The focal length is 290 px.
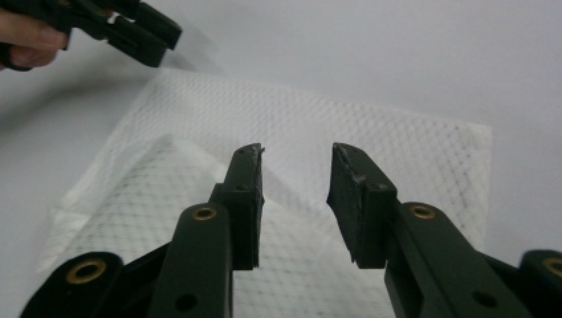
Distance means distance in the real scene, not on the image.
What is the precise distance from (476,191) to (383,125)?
0.07m

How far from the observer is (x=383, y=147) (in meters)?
0.20

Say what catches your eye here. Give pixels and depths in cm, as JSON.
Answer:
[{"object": "cloth", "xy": [317, 145], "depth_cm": 21.3}]

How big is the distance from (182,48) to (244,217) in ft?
0.95

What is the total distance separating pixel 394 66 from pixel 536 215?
0.14 metres

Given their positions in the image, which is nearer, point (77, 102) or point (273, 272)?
point (273, 272)

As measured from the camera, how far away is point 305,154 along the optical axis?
0.21 m

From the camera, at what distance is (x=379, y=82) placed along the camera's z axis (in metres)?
0.23

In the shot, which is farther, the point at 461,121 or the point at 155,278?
the point at 461,121

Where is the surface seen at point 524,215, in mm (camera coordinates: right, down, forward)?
(137, 32, 160)

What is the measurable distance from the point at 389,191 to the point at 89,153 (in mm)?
275

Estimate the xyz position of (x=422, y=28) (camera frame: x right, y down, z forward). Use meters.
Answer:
(0.125, -0.115, 0.252)

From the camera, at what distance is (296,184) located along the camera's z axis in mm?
200

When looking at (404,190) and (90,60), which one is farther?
(90,60)

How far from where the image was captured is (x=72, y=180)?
0.25m

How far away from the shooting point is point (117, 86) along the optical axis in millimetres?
300

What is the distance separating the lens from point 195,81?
277mm

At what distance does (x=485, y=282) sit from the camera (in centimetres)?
5.1
